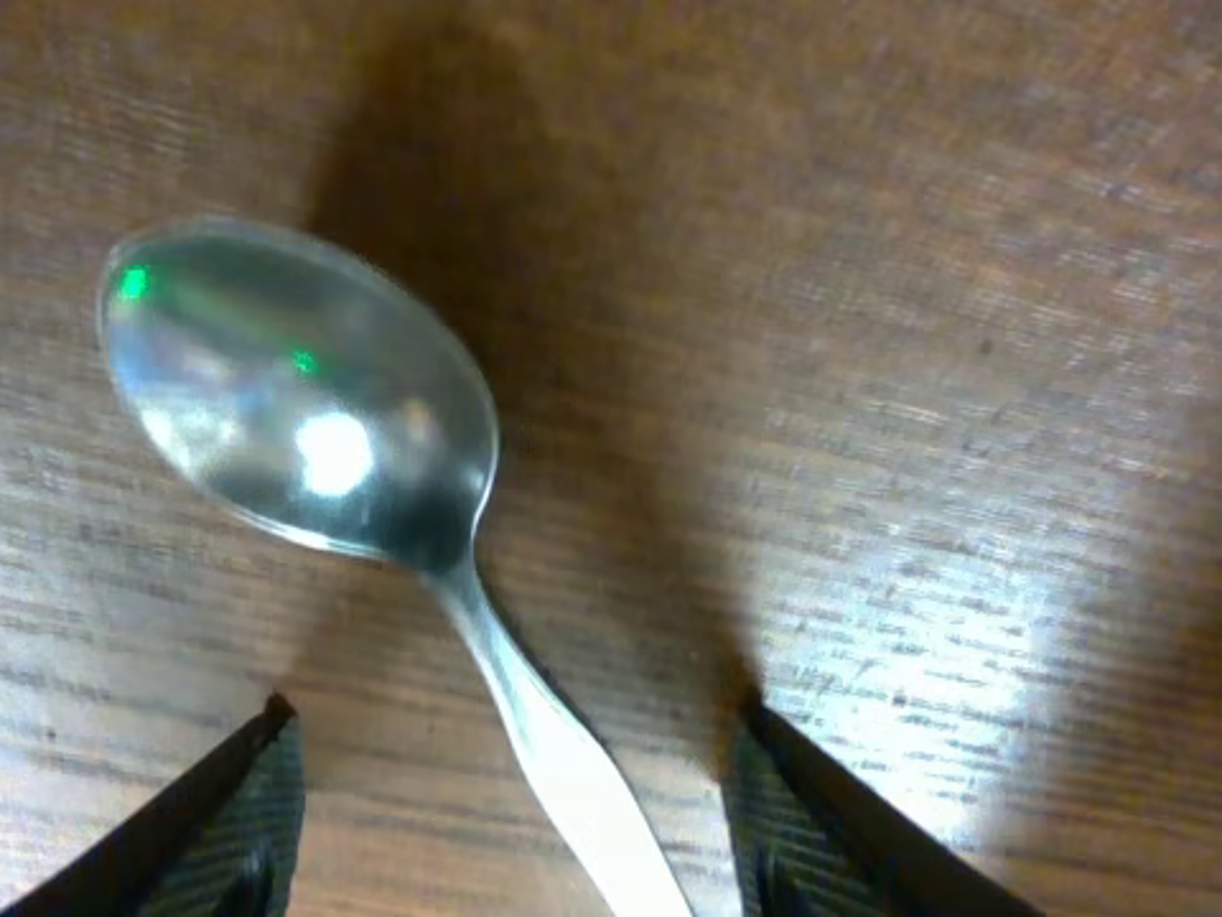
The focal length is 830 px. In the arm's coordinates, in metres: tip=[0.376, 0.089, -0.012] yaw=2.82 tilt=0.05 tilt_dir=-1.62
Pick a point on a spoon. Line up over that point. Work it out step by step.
Spoon: pixel (299, 383)
Where the gripper would land: (512, 748)
Offset right in the picture: about -0.018 m
Offset up in the picture: about 0.046 m
Picture right, in the arm's axes = (cos(yaw), sin(yaw)) = (cos(2.82), sin(2.82)) = (-0.949, 0.316)
Picture up, in the arm's axes = (-sin(yaw), cos(yaw)) = (-0.316, -0.949)
Move = offset right * picture right + offset up * picture up = -0.018 * (-0.949, 0.316) + 0.046 * (-0.316, -0.949) = (0.003, -0.049) m
Goal = tip + move = (0.376, 0.089) + (0.003, -0.049) = (0.379, 0.040) m
Distance to move = sqrt(0.003^2 + (-0.049)^2) = 0.049 m
Lined up already (within 0.02 m)? 0.049 >= 0.02, so no
